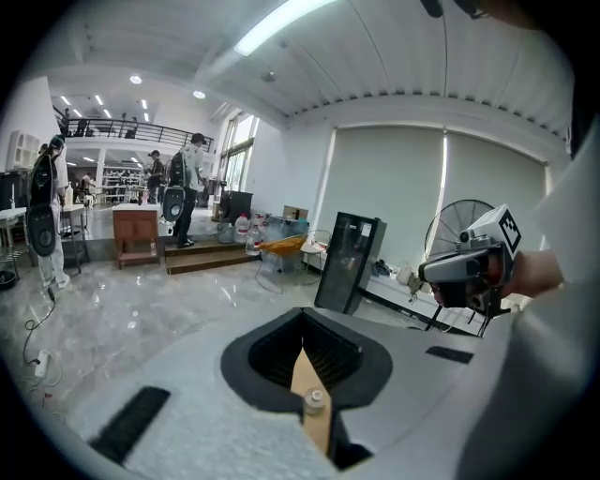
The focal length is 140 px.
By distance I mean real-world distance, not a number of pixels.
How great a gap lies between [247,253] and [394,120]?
3.159m

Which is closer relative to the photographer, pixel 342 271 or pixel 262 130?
pixel 342 271

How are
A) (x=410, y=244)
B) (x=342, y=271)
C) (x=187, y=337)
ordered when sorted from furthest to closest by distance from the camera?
1. (x=410, y=244)
2. (x=342, y=271)
3. (x=187, y=337)

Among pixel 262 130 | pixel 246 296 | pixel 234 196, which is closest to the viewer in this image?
pixel 246 296

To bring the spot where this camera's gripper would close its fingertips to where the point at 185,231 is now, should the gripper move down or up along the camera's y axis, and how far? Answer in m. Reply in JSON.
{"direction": "up", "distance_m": 0.170}

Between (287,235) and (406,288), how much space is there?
174.7 centimetres

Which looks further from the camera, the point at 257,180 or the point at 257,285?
the point at 257,180

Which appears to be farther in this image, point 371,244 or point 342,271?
point 342,271

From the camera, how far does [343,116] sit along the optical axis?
74.12 inches

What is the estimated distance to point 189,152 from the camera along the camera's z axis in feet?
4.924

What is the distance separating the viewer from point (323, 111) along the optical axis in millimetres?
2021

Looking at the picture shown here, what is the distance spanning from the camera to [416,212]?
1562mm

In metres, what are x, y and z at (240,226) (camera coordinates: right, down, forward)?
(-1.085, -0.229, 2.487)

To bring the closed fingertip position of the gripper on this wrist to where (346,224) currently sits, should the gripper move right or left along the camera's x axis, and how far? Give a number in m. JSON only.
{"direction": "right", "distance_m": 0.416}

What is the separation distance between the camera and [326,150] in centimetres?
219.3

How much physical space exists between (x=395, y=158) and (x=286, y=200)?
2.021 m

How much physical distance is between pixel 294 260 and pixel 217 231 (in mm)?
1413

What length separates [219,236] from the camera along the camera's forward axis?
226.9 centimetres

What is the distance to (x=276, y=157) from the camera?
292.0 centimetres

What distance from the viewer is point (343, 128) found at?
2.091 m

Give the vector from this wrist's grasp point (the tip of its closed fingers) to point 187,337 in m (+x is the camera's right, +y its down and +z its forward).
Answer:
(-0.848, 0.689, 0.660)

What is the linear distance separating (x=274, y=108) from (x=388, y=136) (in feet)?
7.318

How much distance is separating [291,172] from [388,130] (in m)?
1.874

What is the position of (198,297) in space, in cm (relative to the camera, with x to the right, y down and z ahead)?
(-103.6, 60.5, 120.8)

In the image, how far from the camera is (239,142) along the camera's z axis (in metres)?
4.708

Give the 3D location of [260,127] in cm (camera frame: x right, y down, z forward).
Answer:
(-109.7, -310.1, 328.2)

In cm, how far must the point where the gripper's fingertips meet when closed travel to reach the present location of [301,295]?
170.4
